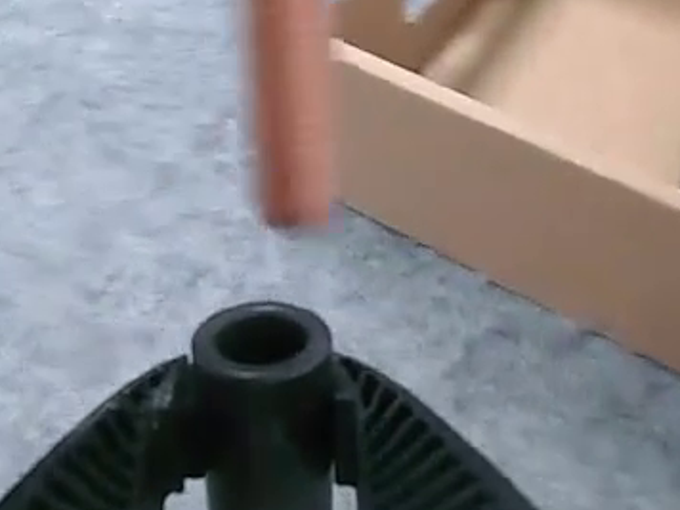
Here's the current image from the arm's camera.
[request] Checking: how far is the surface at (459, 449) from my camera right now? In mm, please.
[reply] It's 111 millimetres away.
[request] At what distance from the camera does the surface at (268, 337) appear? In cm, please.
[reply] About 13.0 centimetres from the camera.
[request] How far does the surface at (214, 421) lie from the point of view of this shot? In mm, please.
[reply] Depth: 121 millimetres.
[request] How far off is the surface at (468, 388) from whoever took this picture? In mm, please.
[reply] Maybe 251 millimetres.
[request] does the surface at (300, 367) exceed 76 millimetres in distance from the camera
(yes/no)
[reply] Yes
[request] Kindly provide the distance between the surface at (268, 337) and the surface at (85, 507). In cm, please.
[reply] I get 4.0 centimetres.
